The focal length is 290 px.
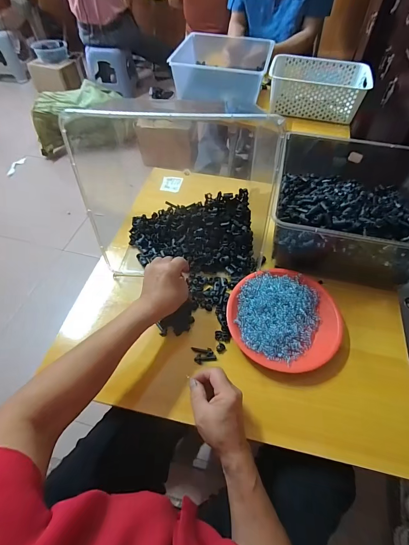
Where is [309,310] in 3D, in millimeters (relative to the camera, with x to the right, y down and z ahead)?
(191, 69, 511)

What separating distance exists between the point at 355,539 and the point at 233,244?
833 mm

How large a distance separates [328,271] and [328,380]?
24.4cm

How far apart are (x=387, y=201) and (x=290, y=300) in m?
0.295

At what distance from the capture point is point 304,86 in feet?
2.987

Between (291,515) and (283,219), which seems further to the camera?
(283,219)

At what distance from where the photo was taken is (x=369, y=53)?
1.410 meters

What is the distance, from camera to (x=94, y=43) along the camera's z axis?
81.73 inches

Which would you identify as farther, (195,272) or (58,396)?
(195,272)

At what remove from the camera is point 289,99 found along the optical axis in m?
0.947

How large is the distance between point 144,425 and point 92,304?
239 millimetres

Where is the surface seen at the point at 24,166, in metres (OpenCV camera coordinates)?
(-1.096, -0.644, 1.787)

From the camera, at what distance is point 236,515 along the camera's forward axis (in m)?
0.350

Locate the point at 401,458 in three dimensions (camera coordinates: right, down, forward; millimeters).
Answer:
(281, 266, 396)

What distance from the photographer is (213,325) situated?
1.719ft

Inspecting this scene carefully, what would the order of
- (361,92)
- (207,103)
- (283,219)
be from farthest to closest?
1. (207,103)
2. (361,92)
3. (283,219)

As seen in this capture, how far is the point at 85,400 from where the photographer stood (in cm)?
35.8

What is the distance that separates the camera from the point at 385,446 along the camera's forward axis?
40.8 cm

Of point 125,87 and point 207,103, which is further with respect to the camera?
point 125,87

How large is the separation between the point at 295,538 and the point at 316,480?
0.271 feet

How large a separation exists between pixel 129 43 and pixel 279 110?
1839mm

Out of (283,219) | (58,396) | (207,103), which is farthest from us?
(207,103)

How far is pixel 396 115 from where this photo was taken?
33.42 inches
